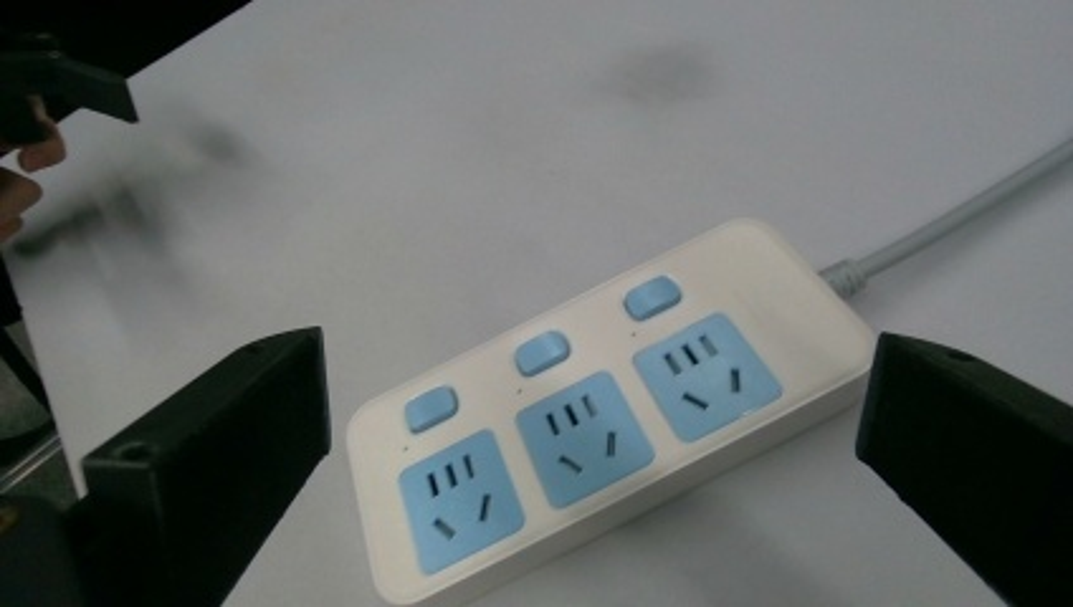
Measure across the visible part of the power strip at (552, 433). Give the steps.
True span ≈ 16.4 cm
Edges: (365, 527), (833, 293)
Span in pixels = √((833 − 365)² + (527 − 293)²) = 523 px
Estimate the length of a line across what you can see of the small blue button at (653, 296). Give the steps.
True span ≈ 1.8 cm
Edges: (628, 311), (674, 285)
Span in pixels = √((674 − 628)² + (311 − 285)²) = 53 px
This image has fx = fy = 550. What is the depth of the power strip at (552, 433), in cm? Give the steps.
Depth = focal length × true span / span in pixels = 550 × 16.4 / 523 = 17.2 cm
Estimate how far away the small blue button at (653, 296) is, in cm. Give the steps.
Depth = focal length × true span / span in pixels = 550 × 1.8 / 53 = 18.7 cm
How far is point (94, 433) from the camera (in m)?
0.263
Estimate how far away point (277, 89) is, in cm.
40.3
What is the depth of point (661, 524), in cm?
17.5
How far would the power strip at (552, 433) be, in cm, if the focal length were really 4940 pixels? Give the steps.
Depth = focal length × true span / span in pixels = 4940 × 16.4 / 523 = 154.9 cm
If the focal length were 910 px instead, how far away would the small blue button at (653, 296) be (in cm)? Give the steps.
Depth = focal length × true span / span in pixels = 910 × 1.8 / 53 = 30.9 cm
